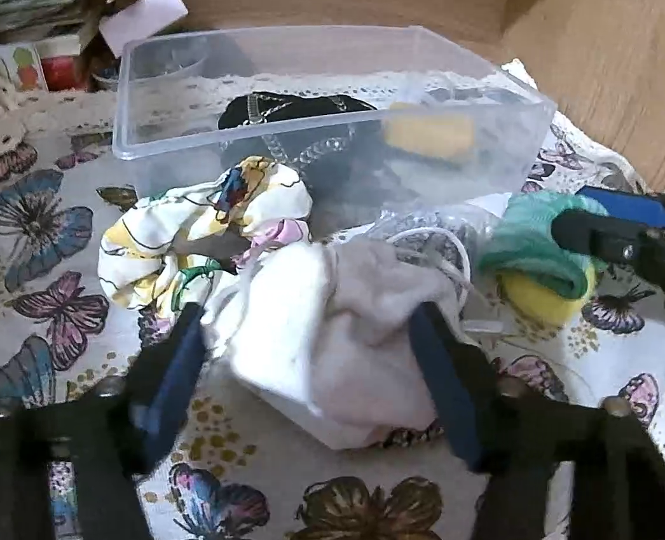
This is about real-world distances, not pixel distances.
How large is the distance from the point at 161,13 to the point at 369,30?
0.176 metres

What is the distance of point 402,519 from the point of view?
11.1cm

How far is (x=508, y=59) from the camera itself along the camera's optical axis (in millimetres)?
454

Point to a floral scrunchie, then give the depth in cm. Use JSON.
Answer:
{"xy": [198, 232], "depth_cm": 14.7}

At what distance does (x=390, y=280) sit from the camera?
114 millimetres

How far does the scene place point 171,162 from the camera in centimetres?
13.6

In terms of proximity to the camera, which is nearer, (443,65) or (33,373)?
(33,373)

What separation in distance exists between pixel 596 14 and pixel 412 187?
365 millimetres

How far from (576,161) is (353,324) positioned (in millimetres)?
329

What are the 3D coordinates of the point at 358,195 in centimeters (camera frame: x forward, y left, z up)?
(19.8, -1.3, 3.8)

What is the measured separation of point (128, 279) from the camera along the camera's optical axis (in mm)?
140

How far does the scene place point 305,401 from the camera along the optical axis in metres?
0.101

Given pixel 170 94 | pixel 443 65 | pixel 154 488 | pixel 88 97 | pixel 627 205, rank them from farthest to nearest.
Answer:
1. pixel 443 65
2. pixel 170 94
3. pixel 88 97
4. pixel 627 205
5. pixel 154 488

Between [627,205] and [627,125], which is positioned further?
[627,125]

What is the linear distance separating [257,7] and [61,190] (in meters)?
0.273

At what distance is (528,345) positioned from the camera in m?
0.169

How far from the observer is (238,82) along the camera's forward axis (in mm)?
292

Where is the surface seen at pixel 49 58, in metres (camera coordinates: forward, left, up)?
(0.197, 0.207, 0.147)

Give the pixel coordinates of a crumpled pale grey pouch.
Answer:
(337, 340)
